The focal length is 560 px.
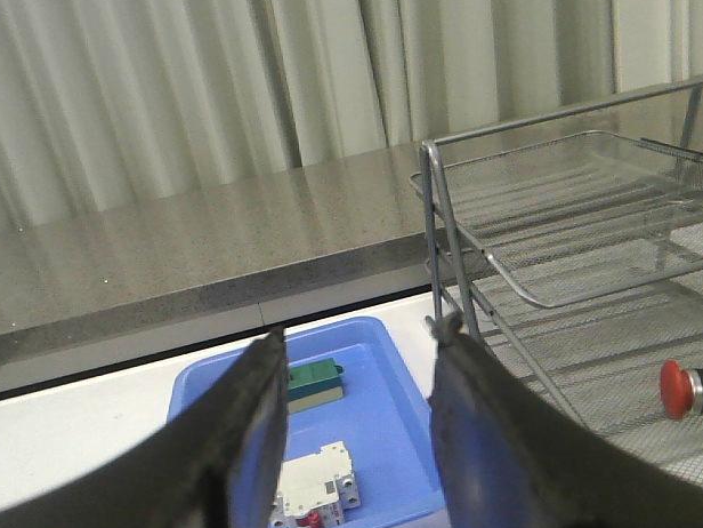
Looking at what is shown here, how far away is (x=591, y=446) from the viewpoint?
0.243ft

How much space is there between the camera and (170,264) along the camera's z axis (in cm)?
86.0

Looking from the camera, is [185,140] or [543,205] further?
[185,140]

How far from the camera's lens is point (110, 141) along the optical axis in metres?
1.26

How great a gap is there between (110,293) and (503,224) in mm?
551

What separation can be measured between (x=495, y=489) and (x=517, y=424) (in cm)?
1.1

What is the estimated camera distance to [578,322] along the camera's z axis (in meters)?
0.64

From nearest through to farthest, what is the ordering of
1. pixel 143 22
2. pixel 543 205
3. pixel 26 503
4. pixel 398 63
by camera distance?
pixel 26 503 → pixel 543 205 → pixel 143 22 → pixel 398 63

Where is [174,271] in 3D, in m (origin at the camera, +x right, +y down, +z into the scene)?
(-0.262, 0.011, 0.831)

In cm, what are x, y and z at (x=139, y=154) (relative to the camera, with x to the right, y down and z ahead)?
(-47.7, -24.6, 126.3)

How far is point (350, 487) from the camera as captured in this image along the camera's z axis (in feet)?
1.57

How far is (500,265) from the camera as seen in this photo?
0.44 m

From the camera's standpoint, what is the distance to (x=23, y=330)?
2.438 ft

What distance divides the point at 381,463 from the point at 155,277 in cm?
46.3

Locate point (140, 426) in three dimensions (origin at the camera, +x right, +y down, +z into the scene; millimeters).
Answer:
(-240, 185, 654)

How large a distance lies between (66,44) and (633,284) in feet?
3.90

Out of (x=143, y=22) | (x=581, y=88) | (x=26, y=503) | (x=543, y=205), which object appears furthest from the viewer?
(x=581, y=88)

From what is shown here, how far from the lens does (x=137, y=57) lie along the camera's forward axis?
1.18 meters

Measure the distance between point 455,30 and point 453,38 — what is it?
0.059 feet

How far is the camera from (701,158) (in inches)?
21.26

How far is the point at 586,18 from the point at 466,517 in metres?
1.44

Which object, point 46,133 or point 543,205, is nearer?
point 543,205
